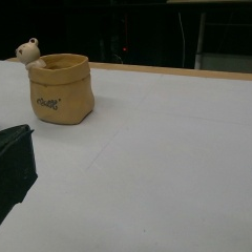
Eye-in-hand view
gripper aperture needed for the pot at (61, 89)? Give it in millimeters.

about 76 millimeters

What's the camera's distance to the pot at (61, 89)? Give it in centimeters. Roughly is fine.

about 28 centimeters

